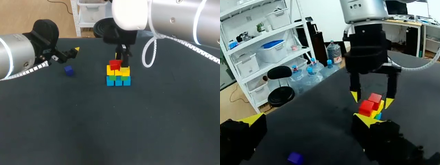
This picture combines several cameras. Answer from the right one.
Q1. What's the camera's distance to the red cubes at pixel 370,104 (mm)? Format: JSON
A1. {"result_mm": 277}

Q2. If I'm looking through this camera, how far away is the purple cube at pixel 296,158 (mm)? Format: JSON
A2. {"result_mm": 264}

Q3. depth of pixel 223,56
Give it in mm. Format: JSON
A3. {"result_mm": 1923}

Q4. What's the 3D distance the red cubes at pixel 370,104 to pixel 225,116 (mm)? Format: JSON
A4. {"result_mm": 2264}

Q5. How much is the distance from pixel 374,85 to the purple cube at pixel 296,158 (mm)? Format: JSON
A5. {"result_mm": 419}

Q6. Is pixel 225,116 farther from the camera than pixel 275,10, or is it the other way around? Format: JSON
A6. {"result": "pixel 225,116"}

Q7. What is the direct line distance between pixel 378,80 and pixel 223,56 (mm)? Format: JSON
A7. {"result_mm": 3093}

